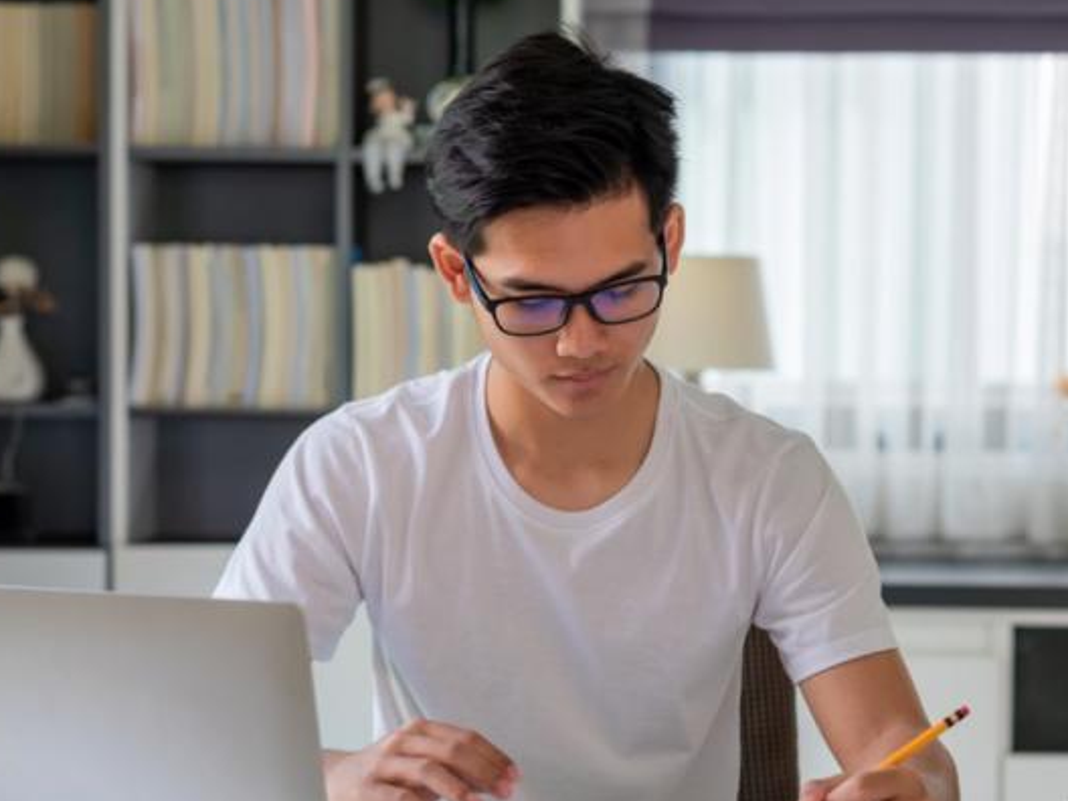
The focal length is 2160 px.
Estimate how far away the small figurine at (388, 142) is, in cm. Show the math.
Edge pixels: (386, 78), (378, 194)
True size ≈ 21.3 cm
Apparent size = √((386 − 378)² + (194 − 78)²) = 116 px
Depth = focal length × true size ÷ apparent size = 2160 × 21.3 ÷ 116 = 396.6 cm
